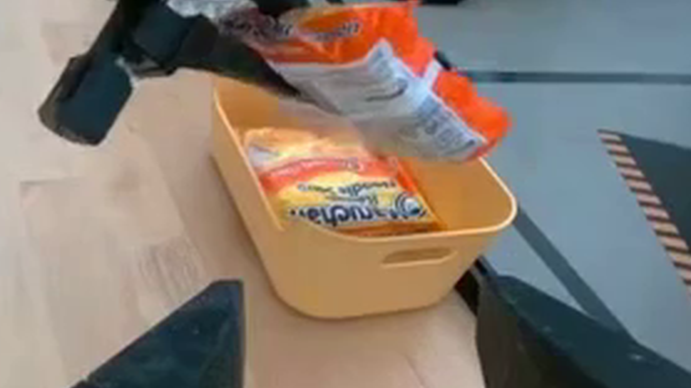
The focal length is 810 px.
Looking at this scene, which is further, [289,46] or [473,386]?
[473,386]

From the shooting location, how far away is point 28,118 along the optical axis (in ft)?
1.711

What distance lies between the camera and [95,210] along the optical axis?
0.477m

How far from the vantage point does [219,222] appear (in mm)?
504

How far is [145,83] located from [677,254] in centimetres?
192.6

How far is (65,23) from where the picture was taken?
624 millimetres

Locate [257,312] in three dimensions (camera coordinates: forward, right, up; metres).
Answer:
(0.457, -0.051, -0.067)

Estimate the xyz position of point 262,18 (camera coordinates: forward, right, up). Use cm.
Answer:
(36.0, -3.8, 7.9)

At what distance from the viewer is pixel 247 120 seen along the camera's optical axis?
0.560 metres

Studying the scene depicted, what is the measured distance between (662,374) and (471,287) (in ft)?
1.421

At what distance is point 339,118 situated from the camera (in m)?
0.392

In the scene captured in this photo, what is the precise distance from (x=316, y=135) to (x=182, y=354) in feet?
1.605

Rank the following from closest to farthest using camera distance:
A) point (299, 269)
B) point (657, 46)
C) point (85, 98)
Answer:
1. point (85, 98)
2. point (299, 269)
3. point (657, 46)

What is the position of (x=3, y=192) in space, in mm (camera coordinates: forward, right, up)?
(463, -203, 1)

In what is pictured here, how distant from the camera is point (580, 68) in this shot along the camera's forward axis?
2.971 meters

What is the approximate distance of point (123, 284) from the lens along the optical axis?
43.9 cm

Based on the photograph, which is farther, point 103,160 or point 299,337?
point 103,160

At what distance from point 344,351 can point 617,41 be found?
3083 mm

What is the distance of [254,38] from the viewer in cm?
35.7

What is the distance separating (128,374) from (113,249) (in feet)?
1.310

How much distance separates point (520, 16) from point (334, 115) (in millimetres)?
2962

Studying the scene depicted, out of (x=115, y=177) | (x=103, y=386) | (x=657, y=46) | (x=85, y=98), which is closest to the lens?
(x=103, y=386)

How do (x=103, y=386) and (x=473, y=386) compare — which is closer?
(x=103, y=386)
